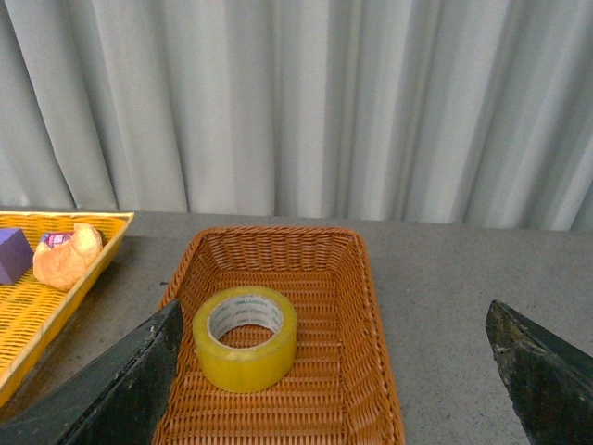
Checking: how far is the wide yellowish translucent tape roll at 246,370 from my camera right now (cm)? 35.6 centimeters
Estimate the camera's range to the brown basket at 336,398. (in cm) 37.6 centimeters
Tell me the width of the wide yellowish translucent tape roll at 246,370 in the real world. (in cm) 10.3 centimeters
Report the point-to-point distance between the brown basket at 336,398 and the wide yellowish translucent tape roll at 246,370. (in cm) 9.9 centimeters
